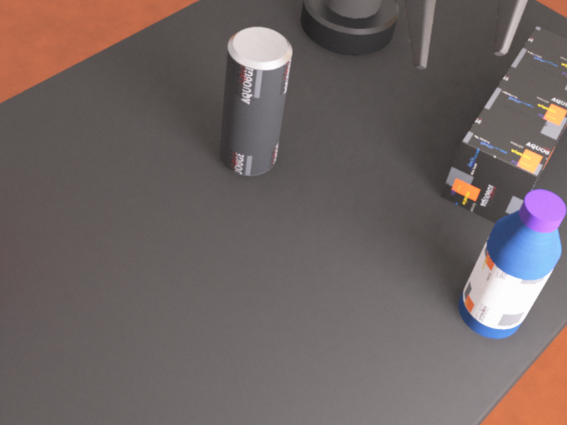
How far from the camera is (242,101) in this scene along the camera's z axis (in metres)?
0.718

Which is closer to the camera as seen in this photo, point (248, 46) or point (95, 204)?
point (248, 46)

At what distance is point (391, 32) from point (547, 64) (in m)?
0.174

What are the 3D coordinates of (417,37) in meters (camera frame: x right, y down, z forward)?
(0.081, -0.106, 0.519)

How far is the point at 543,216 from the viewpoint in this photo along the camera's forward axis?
0.610 meters

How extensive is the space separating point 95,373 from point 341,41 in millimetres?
443

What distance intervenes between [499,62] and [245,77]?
364 mm

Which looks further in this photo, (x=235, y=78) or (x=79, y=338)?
(x=235, y=78)

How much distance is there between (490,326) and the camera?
69.2 cm

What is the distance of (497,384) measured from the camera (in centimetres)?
67.6

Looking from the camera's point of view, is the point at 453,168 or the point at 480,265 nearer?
the point at 480,265

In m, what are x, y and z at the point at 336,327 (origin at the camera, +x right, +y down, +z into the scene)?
(0.042, 0.093, 0.694)

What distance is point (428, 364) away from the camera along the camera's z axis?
681 mm

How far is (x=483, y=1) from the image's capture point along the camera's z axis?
101.1 centimetres

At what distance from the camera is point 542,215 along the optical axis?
0.610 meters

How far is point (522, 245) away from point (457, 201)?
0.552ft

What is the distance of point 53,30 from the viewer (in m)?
1.836
